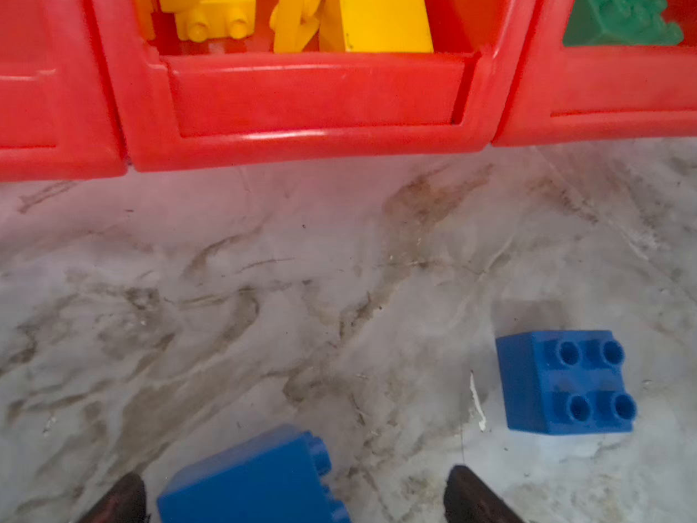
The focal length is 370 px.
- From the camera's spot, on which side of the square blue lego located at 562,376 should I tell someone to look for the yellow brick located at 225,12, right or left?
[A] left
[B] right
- A
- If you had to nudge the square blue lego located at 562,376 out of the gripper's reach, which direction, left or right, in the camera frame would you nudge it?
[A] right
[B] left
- A
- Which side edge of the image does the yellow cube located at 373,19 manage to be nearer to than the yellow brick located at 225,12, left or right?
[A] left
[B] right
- B
